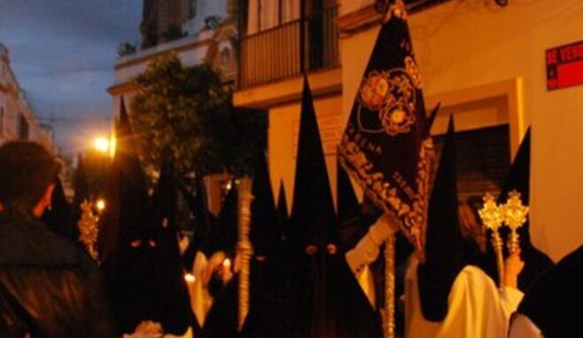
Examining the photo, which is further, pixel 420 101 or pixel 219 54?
pixel 219 54

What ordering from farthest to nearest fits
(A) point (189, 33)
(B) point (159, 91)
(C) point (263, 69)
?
(A) point (189, 33)
(B) point (159, 91)
(C) point (263, 69)

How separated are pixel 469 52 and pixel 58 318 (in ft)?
24.9

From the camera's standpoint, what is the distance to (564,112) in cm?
836

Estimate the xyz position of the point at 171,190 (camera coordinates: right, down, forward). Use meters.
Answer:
(-0.79, 0.14, 5.92)

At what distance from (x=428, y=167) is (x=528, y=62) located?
15.5 feet

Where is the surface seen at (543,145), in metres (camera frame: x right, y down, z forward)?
(2.50, -0.23, 8.57)

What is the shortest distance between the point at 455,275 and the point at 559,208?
3.68 m

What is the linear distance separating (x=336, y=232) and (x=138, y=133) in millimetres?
17161

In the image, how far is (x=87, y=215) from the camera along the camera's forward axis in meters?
7.26

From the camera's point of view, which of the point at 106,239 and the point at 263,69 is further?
the point at 263,69

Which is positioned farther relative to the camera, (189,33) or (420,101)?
(189,33)

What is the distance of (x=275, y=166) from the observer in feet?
49.4

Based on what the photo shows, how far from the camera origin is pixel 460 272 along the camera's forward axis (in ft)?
16.5

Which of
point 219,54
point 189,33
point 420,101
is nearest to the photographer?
point 420,101

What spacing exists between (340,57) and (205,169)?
6.54 m

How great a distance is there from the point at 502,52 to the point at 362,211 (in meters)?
3.69

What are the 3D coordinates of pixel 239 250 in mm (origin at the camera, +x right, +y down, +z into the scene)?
(-278, 441, 4858)

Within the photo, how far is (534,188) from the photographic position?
8589 mm

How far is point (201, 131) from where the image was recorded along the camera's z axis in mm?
20257

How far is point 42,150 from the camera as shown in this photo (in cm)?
329

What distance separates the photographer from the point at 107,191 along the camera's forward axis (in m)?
6.27

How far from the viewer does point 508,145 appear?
31.0 feet
